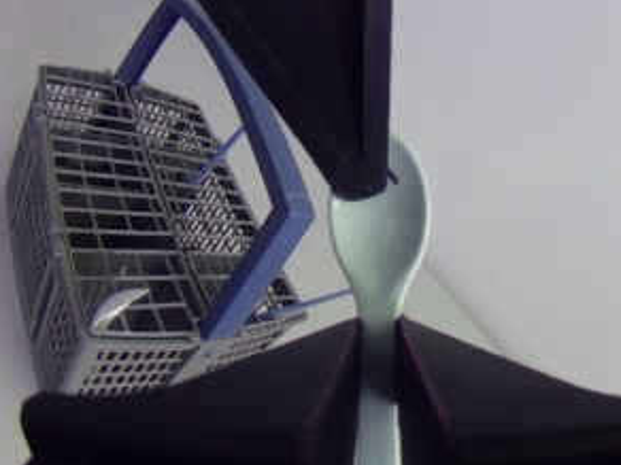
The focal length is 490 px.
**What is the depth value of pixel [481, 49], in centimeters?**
65.2 cm

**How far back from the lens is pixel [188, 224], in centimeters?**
29.4 cm

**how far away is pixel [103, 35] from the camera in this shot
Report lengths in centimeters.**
61.2 cm

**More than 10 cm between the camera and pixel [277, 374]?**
nope

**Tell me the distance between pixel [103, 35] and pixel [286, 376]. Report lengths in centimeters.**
69.2 cm

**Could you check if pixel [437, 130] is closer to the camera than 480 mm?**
nope

